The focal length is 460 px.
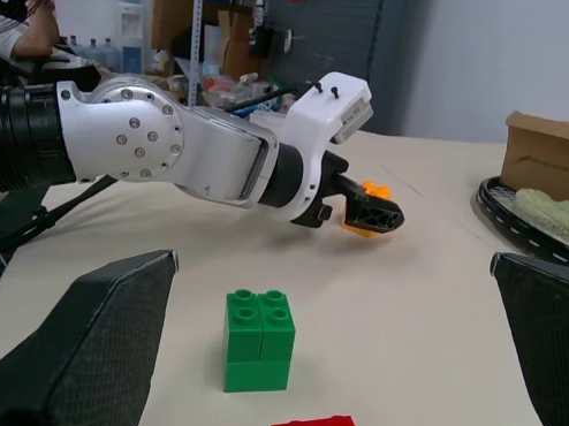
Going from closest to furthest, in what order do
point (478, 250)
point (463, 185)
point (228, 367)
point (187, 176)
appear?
point (228, 367) → point (187, 176) → point (478, 250) → point (463, 185)

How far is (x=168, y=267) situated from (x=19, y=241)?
0.923 feet

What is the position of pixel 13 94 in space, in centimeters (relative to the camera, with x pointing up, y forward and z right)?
(6.4, 25.6, -14.7)

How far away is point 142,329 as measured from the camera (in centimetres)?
8.1

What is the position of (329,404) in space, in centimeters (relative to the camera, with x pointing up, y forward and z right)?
(-9.3, 21.4, 2.2)

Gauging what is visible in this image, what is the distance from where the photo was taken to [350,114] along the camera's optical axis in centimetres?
33.7

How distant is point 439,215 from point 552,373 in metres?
0.429

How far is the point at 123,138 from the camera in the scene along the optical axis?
0.865ft

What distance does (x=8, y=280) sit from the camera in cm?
28.3

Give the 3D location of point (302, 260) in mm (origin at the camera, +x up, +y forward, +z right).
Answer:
(-37, 349, 14)

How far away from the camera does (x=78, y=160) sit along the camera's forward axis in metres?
0.262

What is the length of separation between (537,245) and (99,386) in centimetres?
43.6

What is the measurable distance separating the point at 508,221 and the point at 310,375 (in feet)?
1.020

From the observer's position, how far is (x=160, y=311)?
9.1 centimetres

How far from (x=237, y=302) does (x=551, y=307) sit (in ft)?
0.535

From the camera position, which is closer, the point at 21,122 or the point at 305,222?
the point at 21,122

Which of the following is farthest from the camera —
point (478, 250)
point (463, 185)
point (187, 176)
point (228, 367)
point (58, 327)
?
point (463, 185)

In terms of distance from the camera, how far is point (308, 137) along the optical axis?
12.96 inches

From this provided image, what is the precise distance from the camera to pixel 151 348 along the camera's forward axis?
85 mm

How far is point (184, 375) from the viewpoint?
0.224m

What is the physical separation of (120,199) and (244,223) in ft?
0.381

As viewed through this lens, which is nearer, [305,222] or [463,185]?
[305,222]
